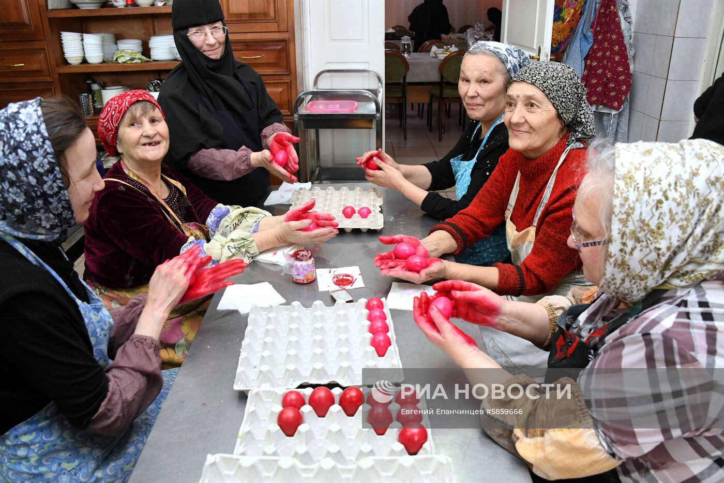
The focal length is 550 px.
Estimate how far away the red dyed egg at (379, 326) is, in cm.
146.8
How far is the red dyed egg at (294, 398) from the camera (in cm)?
122.0
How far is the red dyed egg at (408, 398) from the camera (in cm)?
124.0
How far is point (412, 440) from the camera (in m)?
1.124
